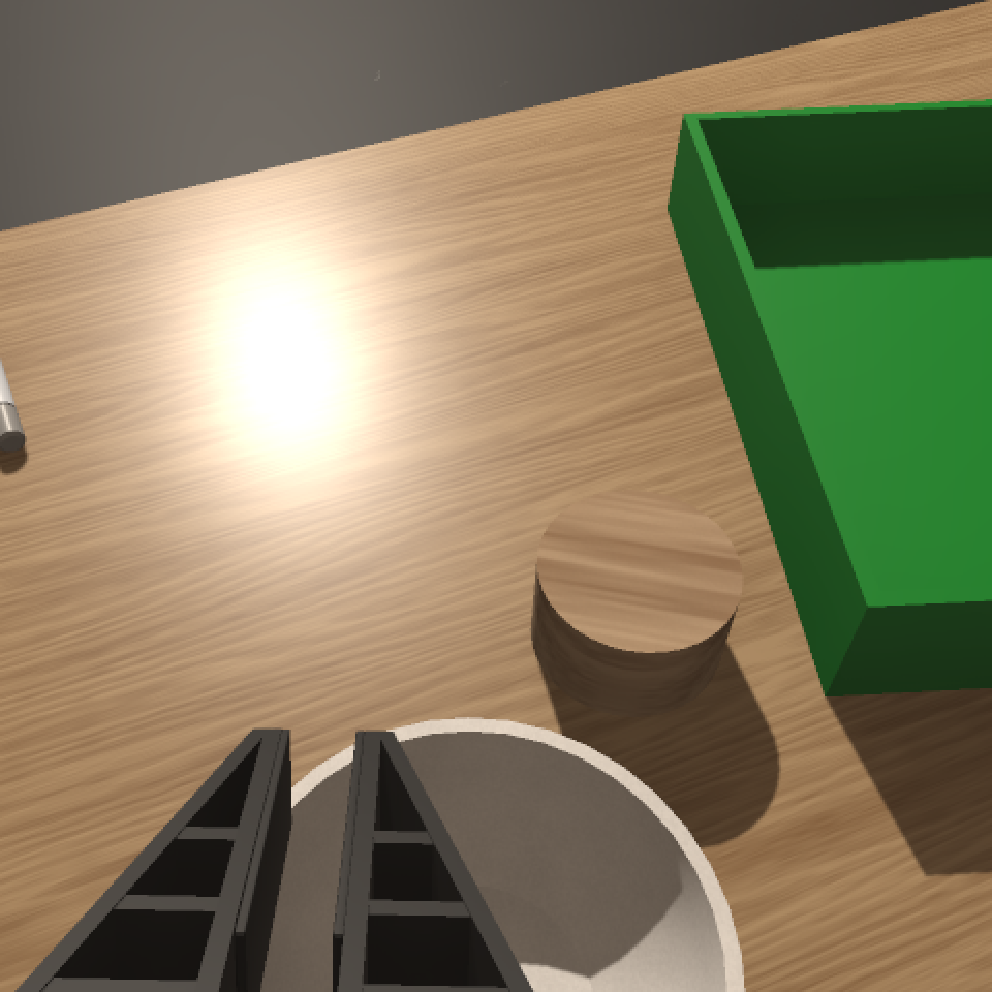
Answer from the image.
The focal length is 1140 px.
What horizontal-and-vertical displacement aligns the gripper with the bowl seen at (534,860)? 3.3cm to the right and 7.3cm down should do it.
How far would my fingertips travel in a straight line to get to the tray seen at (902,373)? The gap is 26.1cm.
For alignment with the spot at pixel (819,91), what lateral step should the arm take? Something like 16.1cm to the right.
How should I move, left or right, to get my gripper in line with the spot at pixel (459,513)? Right for the spot at pixel (459,513).
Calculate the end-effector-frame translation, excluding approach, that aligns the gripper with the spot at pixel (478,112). 3.1cm to the right and 7.0cm up to line up with the spot at pixel (478,112).
